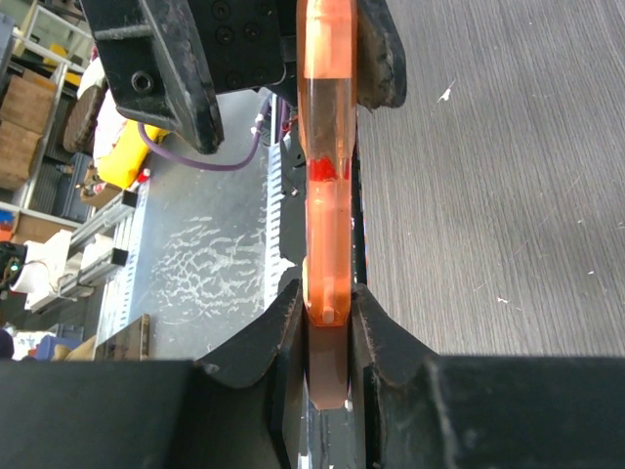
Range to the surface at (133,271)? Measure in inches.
28.8 in
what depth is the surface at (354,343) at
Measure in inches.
3.9 in
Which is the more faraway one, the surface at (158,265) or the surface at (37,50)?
The surface at (37,50)
